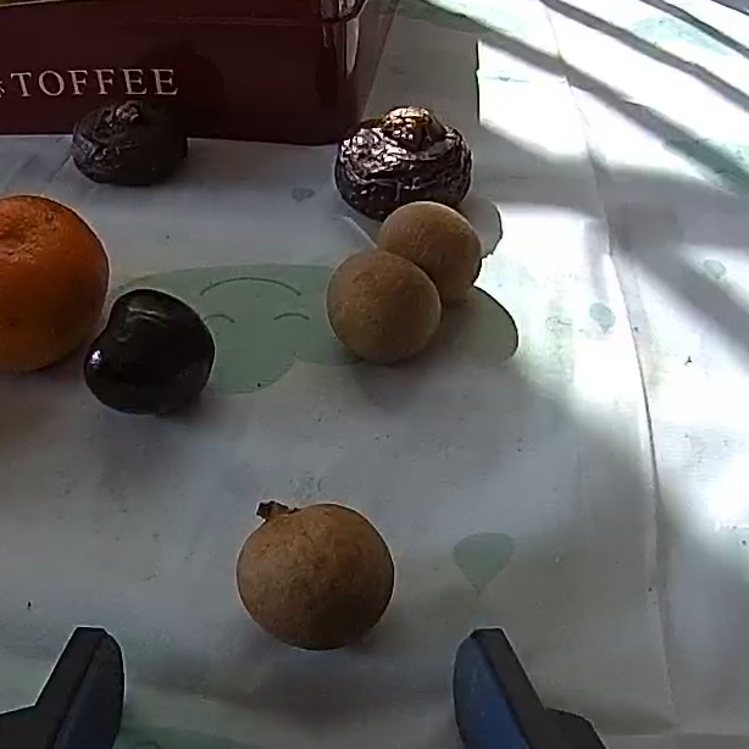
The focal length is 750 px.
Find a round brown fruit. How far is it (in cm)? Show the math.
Pixel: (315, 569)
Endpoints: (236, 575), (393, 578)
Size in the image = √((393 - 236)² + (578 - 575)²) = 157 px
Real size ≈ 2.5 cm
Distance = focal length × real size / size in the image = 750 × 2.5 / 157 = 11.9 cm
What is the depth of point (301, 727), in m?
0.12
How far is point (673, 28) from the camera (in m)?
0.30
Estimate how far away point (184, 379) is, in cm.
15.2
